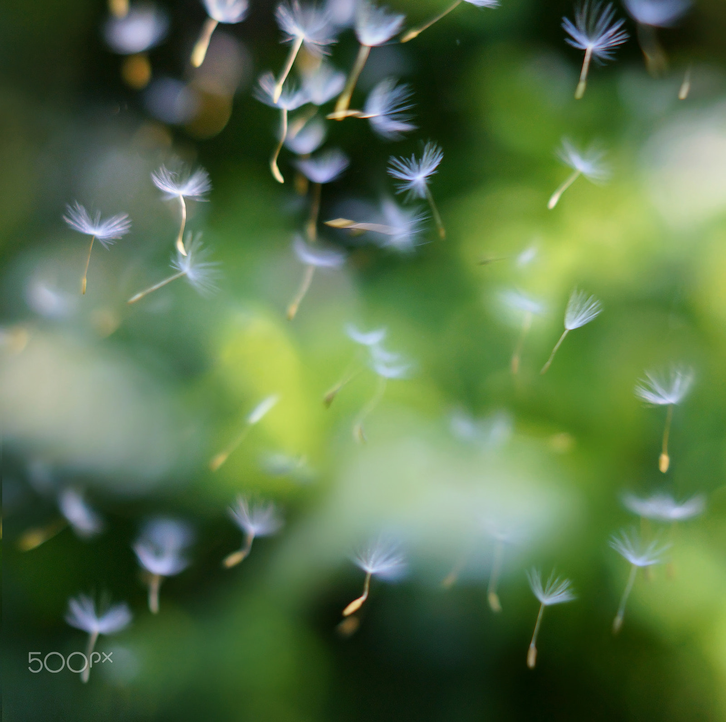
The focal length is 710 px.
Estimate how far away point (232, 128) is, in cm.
9.9
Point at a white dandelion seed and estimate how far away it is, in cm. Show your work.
Pixel: (284, 105)
Edge pixels: (268, 70), (281, 182)
Apparent span = √((281 - 268)² + (182 - 70)²) = 113 px
Real span ≈ 1.5 cm
Distance = focal length · real span / apparent span = 710 · 1.5 / 113 = 9.4 cm
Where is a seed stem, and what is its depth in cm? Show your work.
Pixel: (351, 82)
Edge pixels: (336, 119), (366, 45)
Apparent span = √((366 - 336)² + (119 - 45)²) = 80 px
Real span ≈ 1.0 cm
Distance = focal length · real span / apparent span = 710 · 1.0 / 80 = 8.9 cm
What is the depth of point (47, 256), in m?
0.101
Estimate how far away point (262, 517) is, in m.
0.100
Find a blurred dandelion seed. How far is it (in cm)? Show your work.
Pixel: (636, 562)
Edge pixels: (616, 633), (637, 532)
Apparent span = √((637 - 616)² + (633 - 532)²) = 103 px
Real span ≈ 1.4 cm
Distance = focal length · real span / apparent span = 710 · 1.4 / 103 = 9.7 cm
